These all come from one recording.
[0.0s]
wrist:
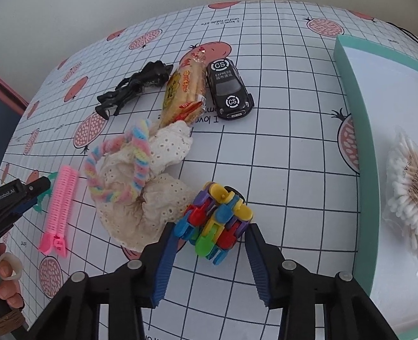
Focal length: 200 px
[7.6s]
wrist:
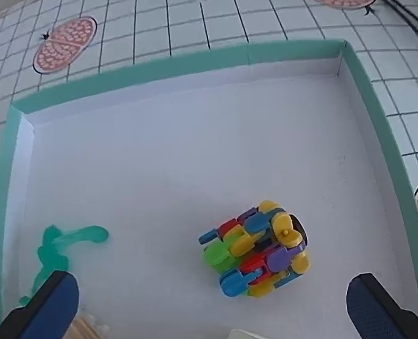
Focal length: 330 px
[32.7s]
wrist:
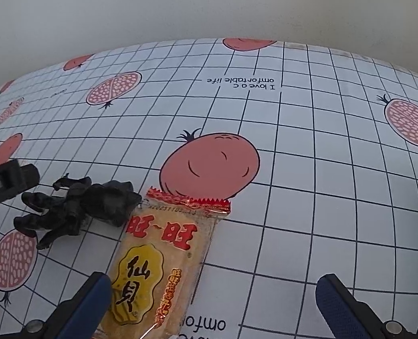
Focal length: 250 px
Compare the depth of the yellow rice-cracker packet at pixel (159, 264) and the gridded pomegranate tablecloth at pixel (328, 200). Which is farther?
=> The farther one is the gridded pomegranate tablecloth.
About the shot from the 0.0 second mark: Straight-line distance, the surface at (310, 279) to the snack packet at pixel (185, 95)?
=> Around 14.9 cm, point to point.
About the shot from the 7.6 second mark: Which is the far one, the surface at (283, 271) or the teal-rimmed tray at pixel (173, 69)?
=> That's the teal-rimmed tray at pixel (173, 69).
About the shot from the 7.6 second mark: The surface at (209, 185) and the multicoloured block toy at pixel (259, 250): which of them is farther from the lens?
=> The surface at (209, 185), it's more distant.
